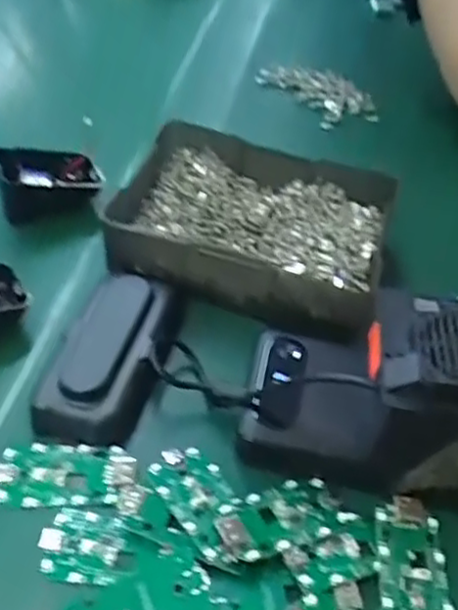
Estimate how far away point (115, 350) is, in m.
0.35
